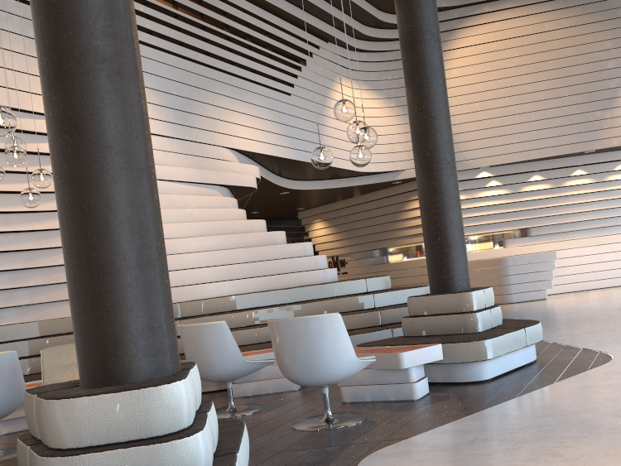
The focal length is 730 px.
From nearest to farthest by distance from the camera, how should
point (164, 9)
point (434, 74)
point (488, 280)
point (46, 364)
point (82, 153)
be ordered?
point (82, 153) → point (46, 364) → point (434, 74) → point (164, 9) → point (488, 280)

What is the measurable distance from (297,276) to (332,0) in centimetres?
604

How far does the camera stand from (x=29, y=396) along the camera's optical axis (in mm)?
2696

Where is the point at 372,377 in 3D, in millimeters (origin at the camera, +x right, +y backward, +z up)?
(474, -5539, -1107)

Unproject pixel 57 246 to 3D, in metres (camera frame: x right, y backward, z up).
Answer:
(-2.55, -7.41, -0.14)

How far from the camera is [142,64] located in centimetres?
863

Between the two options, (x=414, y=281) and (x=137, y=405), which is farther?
(x=414, y=281)

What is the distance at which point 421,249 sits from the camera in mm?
16307

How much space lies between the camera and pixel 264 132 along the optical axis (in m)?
11.0

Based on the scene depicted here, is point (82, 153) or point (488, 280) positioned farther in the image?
point (488, 280)

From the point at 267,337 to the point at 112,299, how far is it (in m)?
5.10

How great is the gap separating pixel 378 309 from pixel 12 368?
420 cm

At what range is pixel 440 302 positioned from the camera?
6403mm

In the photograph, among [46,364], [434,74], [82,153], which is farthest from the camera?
[434,74]

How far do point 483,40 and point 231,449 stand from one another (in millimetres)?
12795

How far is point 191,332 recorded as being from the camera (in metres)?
5.63

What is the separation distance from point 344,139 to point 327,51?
1.59 m

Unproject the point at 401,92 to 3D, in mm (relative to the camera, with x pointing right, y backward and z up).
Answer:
(1813, -14702, 2771)

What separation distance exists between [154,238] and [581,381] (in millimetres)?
3740

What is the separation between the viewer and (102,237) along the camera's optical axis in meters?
2.60

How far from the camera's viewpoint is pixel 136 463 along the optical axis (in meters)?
2.34

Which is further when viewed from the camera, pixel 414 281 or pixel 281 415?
pixel 414 281

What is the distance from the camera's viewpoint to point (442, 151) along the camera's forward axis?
6.60 meters
